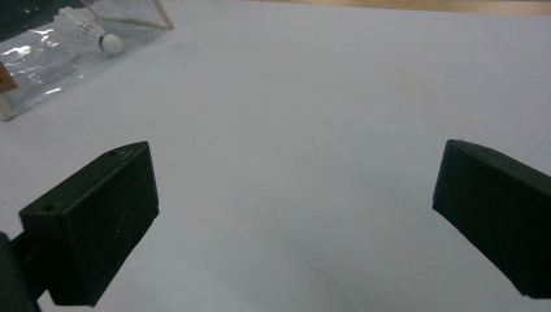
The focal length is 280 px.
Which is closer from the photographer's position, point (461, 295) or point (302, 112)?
point (461, 295)

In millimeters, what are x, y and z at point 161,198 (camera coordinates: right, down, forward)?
(-81, 31, 203)

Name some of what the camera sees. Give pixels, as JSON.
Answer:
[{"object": "shuttlecock", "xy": [87, 31]}]

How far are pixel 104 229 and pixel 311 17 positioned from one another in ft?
1.307

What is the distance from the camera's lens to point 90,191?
6.2cm

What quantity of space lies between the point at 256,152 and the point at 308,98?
3.10 inches

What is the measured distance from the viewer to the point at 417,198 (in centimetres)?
17.3

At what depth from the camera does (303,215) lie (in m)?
0.177

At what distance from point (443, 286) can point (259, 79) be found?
9.25 inches

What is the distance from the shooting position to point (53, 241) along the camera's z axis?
5.5 centimetres

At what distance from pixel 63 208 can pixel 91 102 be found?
316mm

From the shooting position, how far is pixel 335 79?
27.5 cm

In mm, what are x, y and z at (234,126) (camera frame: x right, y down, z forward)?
(-35, -25, 248)

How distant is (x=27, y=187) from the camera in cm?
23.2

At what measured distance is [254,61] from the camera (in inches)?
12.82

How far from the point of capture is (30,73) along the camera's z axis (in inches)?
15.51

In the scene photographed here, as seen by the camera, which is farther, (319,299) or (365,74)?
(365,74)

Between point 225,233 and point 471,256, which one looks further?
point 225,233
